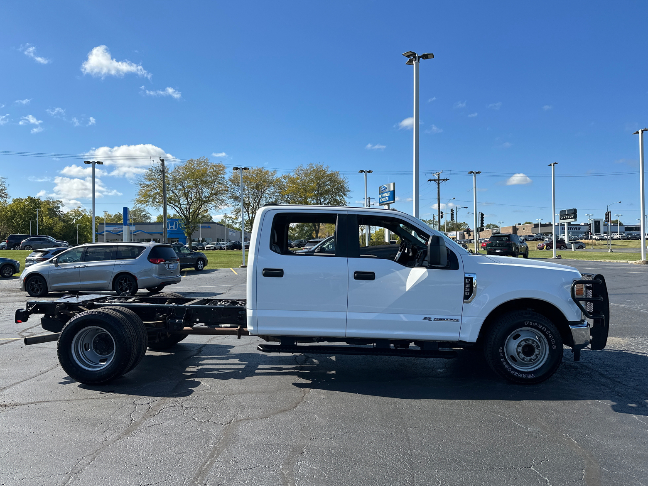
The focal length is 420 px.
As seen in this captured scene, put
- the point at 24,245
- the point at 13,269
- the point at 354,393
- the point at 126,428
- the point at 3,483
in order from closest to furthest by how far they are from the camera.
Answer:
the point at 3,483 < the point at 126,428 < the point at 354,393 < the point at 13,269 < the point at 24,245

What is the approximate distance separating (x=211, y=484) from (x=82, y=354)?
3.07 metres

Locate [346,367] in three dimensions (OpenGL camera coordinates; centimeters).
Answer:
(31, -167, -568)

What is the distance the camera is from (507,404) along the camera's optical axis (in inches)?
170

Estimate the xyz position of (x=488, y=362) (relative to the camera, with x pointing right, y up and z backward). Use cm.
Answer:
(189, -138, -485)

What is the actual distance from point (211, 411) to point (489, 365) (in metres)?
3.12

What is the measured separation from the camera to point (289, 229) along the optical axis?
5.92 meters

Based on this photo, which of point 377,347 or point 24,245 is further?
point 24,245

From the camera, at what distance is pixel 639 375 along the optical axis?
5.19m

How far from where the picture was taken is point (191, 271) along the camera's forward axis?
82.7 ft

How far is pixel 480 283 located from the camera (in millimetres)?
4704

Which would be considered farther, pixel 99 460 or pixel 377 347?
pixel 377 347

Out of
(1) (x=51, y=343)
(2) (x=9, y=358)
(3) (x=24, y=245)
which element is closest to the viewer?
(2) (x=9, y=358)

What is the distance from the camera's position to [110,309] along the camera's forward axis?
5159 mm

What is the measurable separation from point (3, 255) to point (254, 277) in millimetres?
43840

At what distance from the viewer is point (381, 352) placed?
15.5 feet

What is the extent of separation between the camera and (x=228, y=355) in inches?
249

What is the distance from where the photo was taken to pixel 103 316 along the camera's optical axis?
495 centimetres

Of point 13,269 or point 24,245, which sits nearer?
point 13,269

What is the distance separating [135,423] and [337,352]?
215 centimetres

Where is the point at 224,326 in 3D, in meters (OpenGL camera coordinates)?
(-1.41, -1.18, -6.01)

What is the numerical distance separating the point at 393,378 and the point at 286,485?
8.39 feet

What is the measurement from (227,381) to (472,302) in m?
3.03
